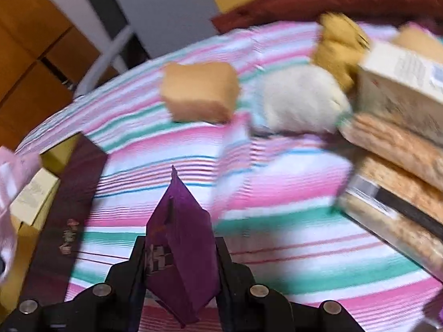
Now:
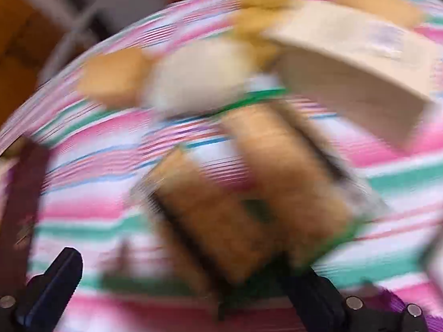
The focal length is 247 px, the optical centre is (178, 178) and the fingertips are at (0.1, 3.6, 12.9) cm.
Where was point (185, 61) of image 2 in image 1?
[297, 77]
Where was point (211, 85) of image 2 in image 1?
[325, 102]
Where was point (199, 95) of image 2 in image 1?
[311, 109]
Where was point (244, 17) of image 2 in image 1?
[333, 49]
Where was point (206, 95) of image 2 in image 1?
[317, 111]
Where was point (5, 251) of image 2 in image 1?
[47, 254]
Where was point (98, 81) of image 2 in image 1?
[176, 89]
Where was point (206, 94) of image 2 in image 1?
[317, 110]
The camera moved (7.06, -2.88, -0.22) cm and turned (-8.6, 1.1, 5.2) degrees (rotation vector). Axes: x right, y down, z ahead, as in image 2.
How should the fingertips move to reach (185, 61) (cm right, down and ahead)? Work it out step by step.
Same point in image 1: (297, 77)
Lens distortion: too large to triangulate
Depth ≈ 15.0 cm
Right of the camera ≈ 0.5 cm
Down from the camera ≈ -7.8 cm
From the fingertips = (right, down, depth) - fingertips = (0.5, -7.8, 15.0) - (0.1, 3.6, 12.9) = (0.4, -11.4, 2.1) cm
Between the fingers? no
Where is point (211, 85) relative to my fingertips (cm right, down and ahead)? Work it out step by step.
Same point in image 1: (325, 102)
Lens distortion: too large to triangulate
Depth ≈ 13.8 cm
Right of the camera ≈ 2.0 cm
Down from the camera ≈ -5.6 cm
From the fingertips = (right, down, depth) - fingertips = (2.0, -5.6, 13.8) - (0.1, 3.6, 12.9) = (1.9, -9.2, 0.9) cm
Between the fingers? no
